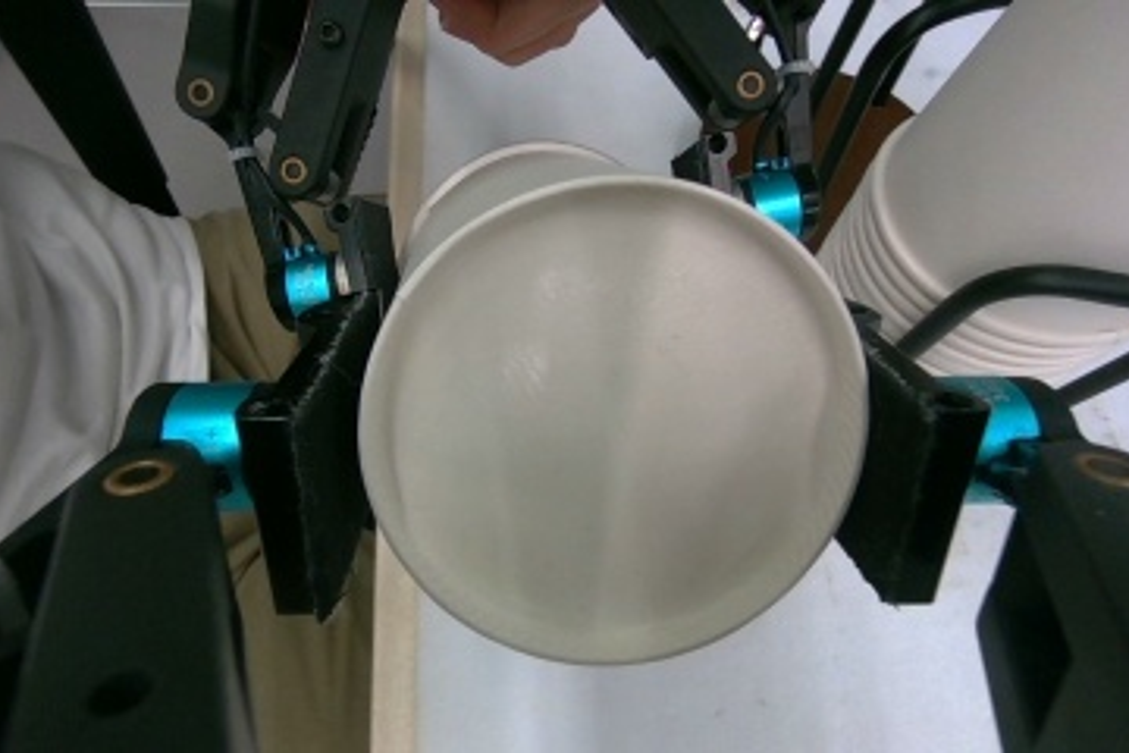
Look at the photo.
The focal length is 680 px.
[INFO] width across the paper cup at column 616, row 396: 0.061m
